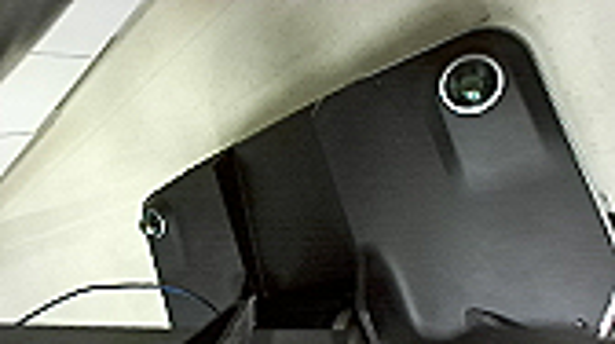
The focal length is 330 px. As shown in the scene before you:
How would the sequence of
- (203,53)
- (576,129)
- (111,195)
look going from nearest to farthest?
(576,129)
(203,53)
(111,195)

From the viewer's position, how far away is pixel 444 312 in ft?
1.137

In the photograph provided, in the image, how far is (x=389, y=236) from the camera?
367mm

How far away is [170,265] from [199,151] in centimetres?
37.0

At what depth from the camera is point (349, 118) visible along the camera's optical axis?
0.379m

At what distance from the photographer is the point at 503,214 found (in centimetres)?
31.5

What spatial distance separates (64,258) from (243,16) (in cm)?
134.9

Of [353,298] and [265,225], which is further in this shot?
[265,225]

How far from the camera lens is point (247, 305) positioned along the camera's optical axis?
14.0 cm

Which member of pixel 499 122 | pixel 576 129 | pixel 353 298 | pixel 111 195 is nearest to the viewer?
pixel 499 122

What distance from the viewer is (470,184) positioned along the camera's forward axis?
326mm

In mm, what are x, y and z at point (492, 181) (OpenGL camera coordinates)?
(177, -9, -316)

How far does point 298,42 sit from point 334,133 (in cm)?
37.4

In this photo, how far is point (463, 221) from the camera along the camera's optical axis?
33.3 centimetres

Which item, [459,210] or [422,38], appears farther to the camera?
[422,38]

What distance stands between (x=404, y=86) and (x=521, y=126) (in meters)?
0.114

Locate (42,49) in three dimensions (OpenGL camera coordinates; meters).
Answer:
(-0.650, 0.302, -0.809)

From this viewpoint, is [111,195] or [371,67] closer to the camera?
[371,67]

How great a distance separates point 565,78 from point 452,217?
1.115 ft

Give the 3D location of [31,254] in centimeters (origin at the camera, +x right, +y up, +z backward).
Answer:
(-132.7, -39.7, -158.6)

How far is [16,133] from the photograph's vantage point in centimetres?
110.2

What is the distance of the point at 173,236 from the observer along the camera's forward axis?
0.578 m

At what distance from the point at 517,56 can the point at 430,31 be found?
302mm
